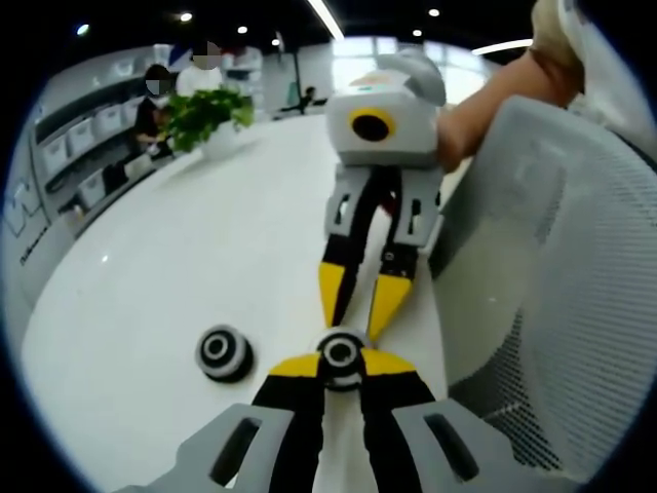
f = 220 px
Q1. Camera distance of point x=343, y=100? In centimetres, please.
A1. 10.6 cm.

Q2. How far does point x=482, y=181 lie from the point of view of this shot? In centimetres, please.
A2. 17.1 cm.

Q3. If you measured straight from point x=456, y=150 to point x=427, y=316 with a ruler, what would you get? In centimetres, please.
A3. 14.8 cm.

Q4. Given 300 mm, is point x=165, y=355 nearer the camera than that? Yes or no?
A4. Yes.

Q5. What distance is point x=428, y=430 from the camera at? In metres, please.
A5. 0.046 m.

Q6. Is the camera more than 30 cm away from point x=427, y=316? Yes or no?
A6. No.

